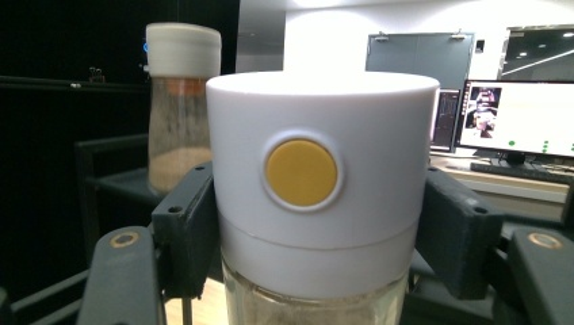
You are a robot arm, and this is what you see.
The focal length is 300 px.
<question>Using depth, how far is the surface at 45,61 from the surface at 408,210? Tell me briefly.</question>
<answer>About 139 centimetres.</answer>
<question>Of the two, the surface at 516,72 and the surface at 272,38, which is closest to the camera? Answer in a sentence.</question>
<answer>That's the surface at 516,72.</answer>
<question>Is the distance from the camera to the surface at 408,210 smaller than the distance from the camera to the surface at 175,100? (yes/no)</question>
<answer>Yes.</answer>
